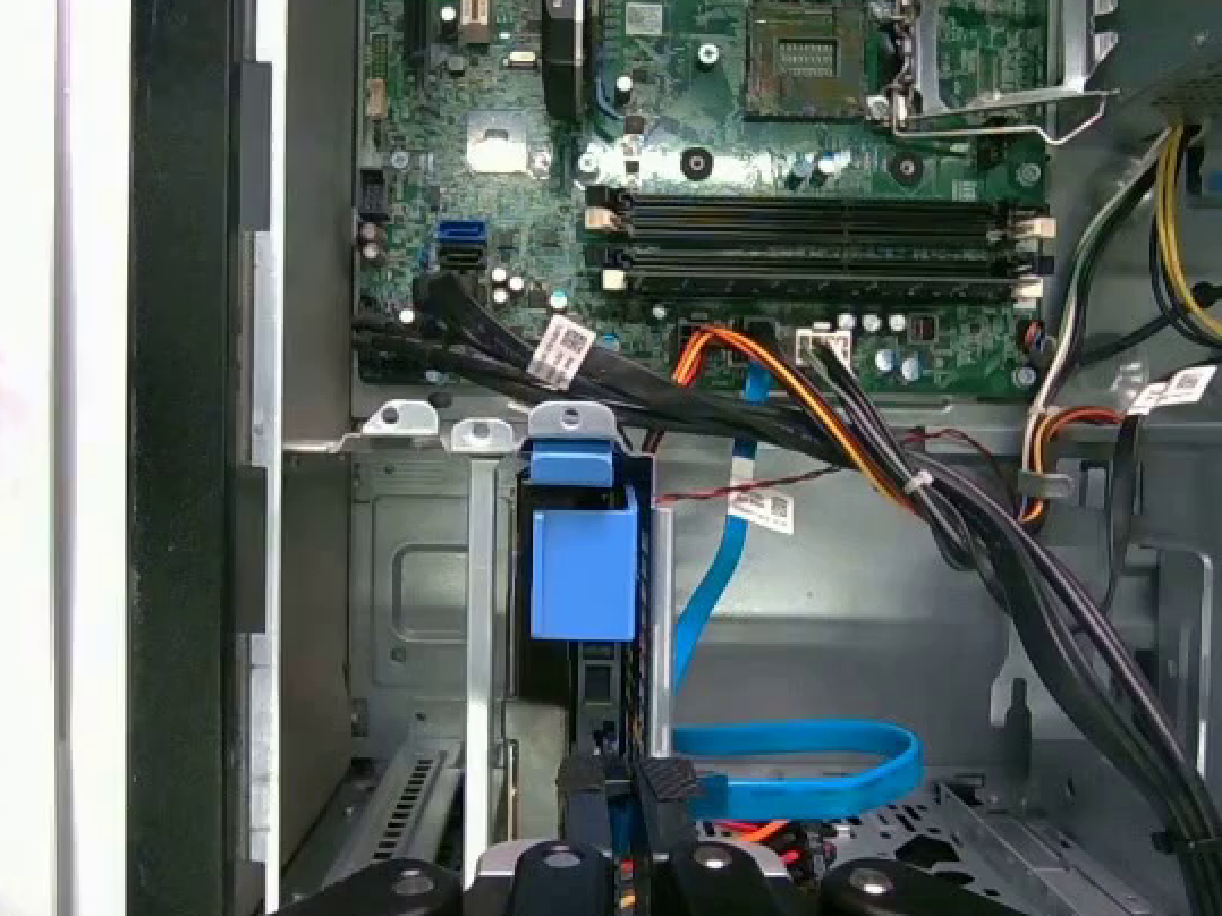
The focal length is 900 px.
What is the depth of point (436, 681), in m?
0.337
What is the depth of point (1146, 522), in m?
0.265
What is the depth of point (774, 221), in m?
0.314
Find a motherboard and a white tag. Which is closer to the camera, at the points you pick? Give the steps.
Motherboard: at (642, 107), depth ≈ 32.0 cm
White tag: at (565, 341), depth ≈ 24.8 cm
Compare the depths: 24.8 < 32.0
Answer: white tag
